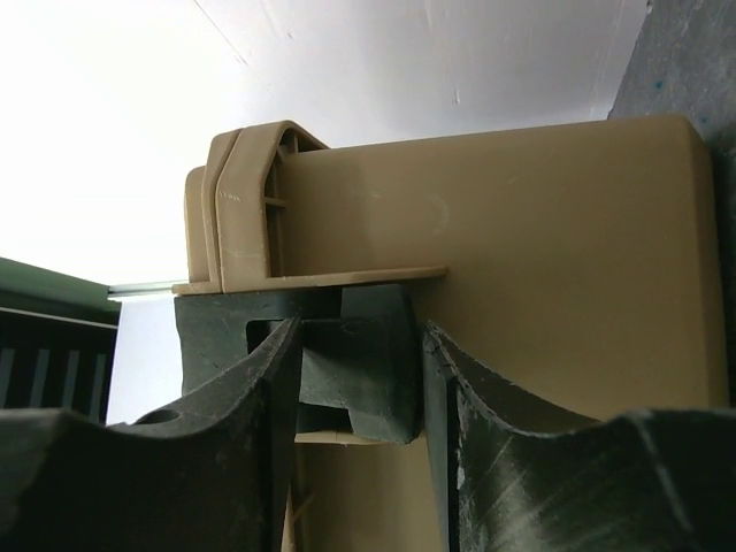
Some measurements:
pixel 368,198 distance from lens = 173 millimeters.
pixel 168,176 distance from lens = 484 millimeters.
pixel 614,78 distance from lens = 296 millimeters.
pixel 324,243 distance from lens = 175 millimeters.
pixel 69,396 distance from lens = 1970 millimeters.
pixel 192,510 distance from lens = 60 millimeters.
